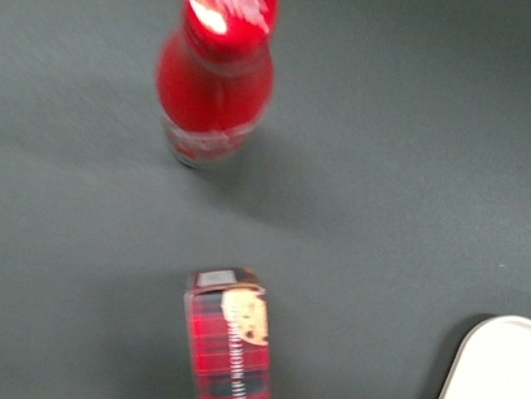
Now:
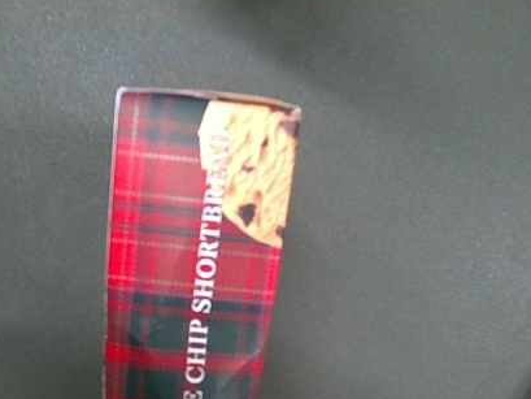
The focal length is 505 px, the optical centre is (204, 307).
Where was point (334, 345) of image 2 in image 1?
[311, 363]
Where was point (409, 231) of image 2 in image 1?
[342, 292]
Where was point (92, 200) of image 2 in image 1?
[161, 311]
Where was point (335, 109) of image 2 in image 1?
[286, 234]
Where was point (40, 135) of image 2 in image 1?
[127, 283]
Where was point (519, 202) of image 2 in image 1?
[403, 262]
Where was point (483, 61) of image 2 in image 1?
[365, 190]
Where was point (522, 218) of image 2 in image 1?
[407, 271]
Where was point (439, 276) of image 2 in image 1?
[364, 312]
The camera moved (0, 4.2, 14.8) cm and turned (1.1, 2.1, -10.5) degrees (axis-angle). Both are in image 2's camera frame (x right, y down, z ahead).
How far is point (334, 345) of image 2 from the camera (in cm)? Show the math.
In image 1: (311, 363)
Lens distortion: small
Corrected for the turn = (311, 363) rotated by (-1.1, -2.1, 10.5) degrees = (279, 389)
Parallax in x = 279 − 334 = -55 px
Pixels from centre = 279 − 204 = 75 px
Depth = (focal length × move right − pixels from centre × move ahead) / parallax = (505 × 0 − 75 × 14.8) / (-55) = (0 − 1110) / (-55) = -1110 / (-55) = 20.2 cm
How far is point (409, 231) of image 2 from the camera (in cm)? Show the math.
In image 1: (342, 292)
Lens distortion: small
Corrected for the turn = (342, 292) rotated by (-1.1, -2.1, 10.5) degrees = (322, 325)
Parallax in y = 325 − 231 = 94 px
Pixels from centre = 325 − 307 = 18 px
Depth = (focal length × move down − pixels from centre × move ahead) / parallax = (505 × 4.2 − 18 × 14.8) / 94 = (2121 − 266.4) / 94 = 1854.6 / 94 = 19.7 cm
